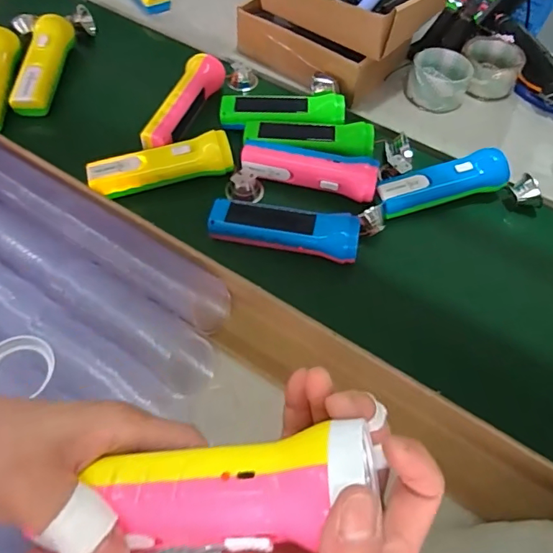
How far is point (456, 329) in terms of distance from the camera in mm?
504

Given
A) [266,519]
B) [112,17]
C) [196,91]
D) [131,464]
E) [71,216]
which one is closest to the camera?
[266,519]

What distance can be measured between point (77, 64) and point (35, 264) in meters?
0.375

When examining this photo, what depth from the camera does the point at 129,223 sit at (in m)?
0.467

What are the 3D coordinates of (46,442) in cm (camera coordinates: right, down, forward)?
(-10.4, 7.2, 23.9)

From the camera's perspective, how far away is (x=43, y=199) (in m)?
0.479

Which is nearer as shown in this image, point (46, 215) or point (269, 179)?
point (46, 215)

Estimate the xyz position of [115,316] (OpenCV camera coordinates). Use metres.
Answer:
(-0.143, 0.031, 0.445)

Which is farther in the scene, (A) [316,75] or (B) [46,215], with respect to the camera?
(A) [316,75]

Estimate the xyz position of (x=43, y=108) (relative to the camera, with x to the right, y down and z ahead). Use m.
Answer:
(-0.297, -0.216, 0.589)

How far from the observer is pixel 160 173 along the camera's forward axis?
1.731 ft

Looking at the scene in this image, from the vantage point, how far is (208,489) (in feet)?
0.749

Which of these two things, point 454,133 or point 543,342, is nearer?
point 543,342

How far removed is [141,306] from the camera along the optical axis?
1.474 ft

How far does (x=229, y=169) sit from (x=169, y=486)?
1.243ft

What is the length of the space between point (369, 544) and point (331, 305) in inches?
13.82

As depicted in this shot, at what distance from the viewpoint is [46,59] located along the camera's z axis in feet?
1.994

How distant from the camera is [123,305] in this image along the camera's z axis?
1.472 feet

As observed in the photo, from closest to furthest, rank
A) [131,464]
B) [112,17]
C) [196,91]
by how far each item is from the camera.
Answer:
[131,464] < [196,91] < [112,17]

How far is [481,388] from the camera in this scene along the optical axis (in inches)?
19.43

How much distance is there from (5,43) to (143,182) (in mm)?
315

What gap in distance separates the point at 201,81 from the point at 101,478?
47.6 cm

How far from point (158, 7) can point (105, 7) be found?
9.1cm
